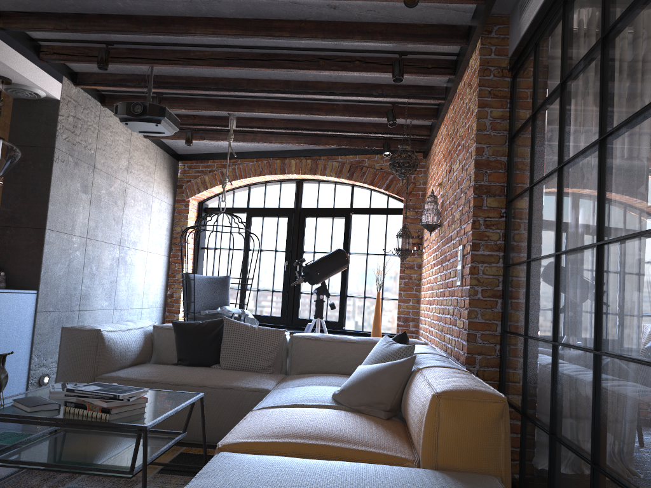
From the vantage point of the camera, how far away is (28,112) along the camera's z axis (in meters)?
4.65

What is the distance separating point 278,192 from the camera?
4575 cm

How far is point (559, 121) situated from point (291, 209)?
16.3ft

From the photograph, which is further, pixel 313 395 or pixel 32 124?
pixel 32 124

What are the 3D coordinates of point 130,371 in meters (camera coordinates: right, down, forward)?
(-1.26, 0.80, 3.65)

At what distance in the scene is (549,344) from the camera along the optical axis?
244 centimetres

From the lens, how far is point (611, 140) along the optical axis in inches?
76.1

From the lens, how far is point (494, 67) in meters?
3.41

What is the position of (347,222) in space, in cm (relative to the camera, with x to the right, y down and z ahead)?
(27, -31, 690)

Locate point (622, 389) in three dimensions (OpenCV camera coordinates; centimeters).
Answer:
(92, 44, 174)

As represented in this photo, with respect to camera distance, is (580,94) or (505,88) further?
(505,88)

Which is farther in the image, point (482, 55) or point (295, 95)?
point (295, 95)

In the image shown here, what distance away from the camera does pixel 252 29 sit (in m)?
3.68

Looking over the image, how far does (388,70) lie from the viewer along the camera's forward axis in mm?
4128

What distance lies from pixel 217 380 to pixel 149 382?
0.41 m

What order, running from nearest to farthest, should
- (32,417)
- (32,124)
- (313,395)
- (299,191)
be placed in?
(32,417), (313,395), (32,124), (299,191)

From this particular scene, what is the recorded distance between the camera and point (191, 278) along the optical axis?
18.3ft

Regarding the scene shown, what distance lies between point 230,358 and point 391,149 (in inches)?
128

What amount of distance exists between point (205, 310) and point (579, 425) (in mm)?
3989

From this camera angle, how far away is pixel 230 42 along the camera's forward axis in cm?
407

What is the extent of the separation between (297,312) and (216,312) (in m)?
1.73

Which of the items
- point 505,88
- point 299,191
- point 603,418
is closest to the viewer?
point 603,418

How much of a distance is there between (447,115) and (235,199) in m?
41.6
